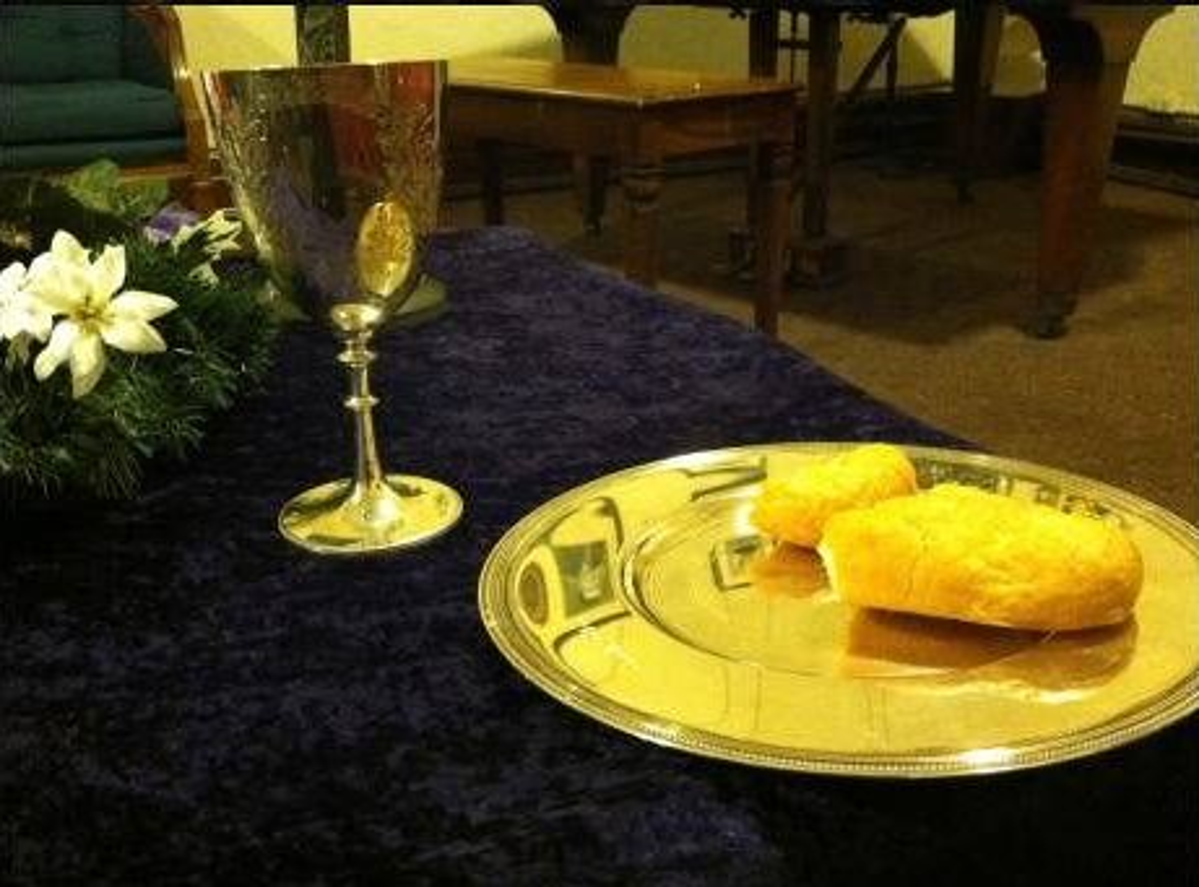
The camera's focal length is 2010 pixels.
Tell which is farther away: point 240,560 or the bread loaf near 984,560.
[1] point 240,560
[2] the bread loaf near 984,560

[1] point 240,560

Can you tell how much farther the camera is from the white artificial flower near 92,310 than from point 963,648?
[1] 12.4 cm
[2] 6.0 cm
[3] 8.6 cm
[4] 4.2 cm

[1] 12.4 cm

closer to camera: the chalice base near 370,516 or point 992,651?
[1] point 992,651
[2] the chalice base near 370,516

[1] point 992,651

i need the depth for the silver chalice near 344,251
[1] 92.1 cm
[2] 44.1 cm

[1] 92.1 cm

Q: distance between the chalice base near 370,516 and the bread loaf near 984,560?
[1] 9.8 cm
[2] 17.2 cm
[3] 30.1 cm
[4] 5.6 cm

[3] 30.1 cm

